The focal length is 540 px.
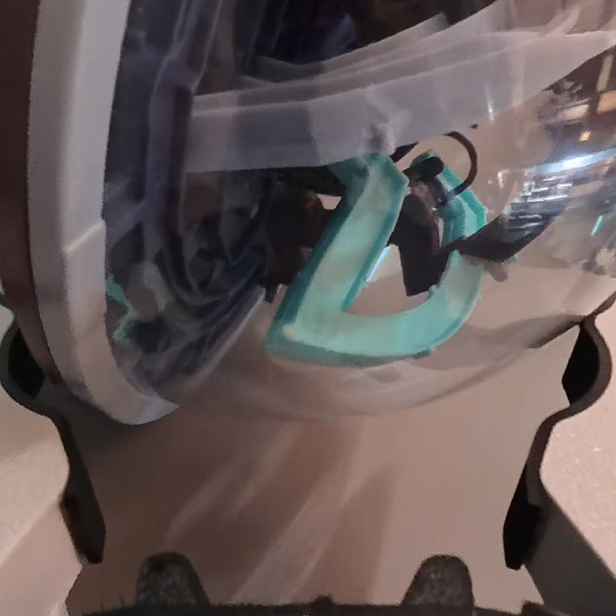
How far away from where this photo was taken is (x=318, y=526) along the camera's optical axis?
0.560 ft

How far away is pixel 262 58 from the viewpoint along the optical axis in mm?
64

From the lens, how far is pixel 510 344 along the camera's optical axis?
3.82 inches

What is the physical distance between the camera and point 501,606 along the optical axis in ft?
0.674

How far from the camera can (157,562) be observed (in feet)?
0.204

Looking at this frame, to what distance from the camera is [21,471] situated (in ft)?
0.234

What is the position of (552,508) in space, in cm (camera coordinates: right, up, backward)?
(3.0, -2.4, -6.8)

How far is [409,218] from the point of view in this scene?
0.076 meters

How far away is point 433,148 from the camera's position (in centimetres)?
7.3

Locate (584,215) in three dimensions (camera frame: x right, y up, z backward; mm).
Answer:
(42, 14, -80)

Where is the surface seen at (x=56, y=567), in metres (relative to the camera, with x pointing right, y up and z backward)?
(-0.031, -0.032, -0.070)

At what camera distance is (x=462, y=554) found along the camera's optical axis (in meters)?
0.201
